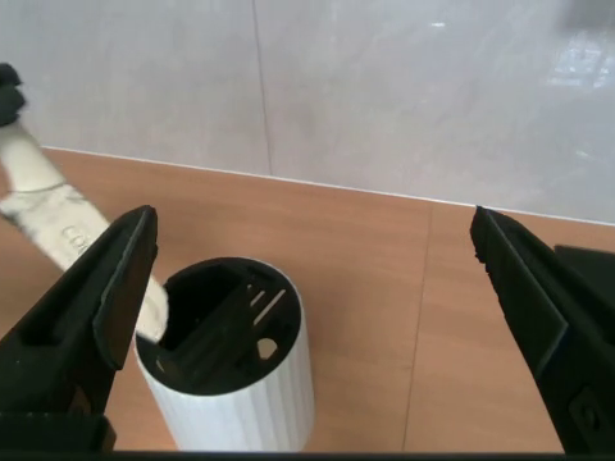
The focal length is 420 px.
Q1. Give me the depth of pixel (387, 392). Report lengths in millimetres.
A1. Approximately 518 millimetres

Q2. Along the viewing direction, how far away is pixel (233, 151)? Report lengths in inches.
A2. Approximately 31.7 inches

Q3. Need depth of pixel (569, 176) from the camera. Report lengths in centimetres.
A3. Approximately 65.0 centimetres

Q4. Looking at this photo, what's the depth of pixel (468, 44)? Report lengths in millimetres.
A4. Approximately 570 millimetres

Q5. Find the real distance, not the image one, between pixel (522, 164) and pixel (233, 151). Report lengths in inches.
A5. Approximately 19.7 inches

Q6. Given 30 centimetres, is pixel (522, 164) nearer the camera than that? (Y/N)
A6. N

